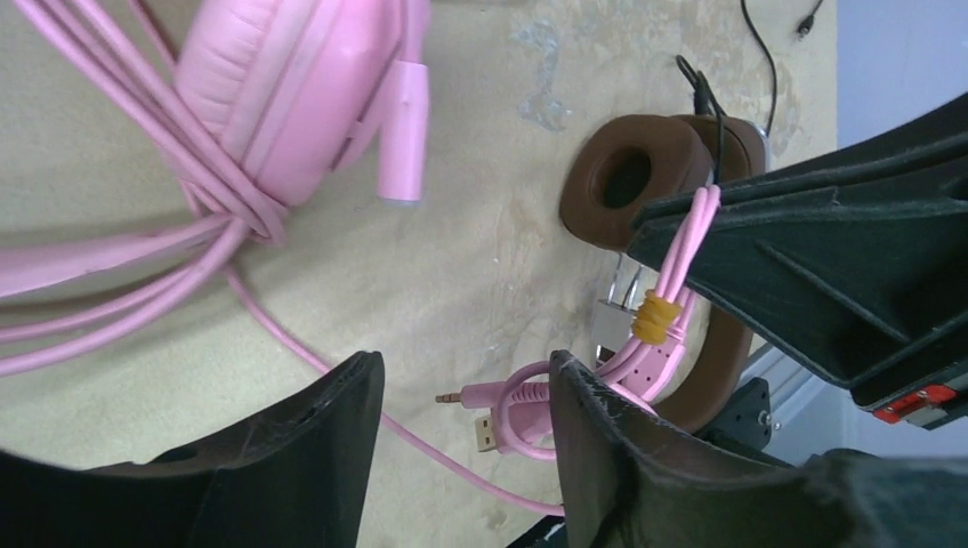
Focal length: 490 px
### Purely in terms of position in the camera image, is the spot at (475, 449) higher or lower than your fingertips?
Lower.

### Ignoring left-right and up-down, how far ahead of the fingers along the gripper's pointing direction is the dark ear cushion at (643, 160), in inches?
5.3 in.

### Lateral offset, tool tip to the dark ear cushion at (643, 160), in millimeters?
86 mm right.

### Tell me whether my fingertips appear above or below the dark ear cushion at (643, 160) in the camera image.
Below.

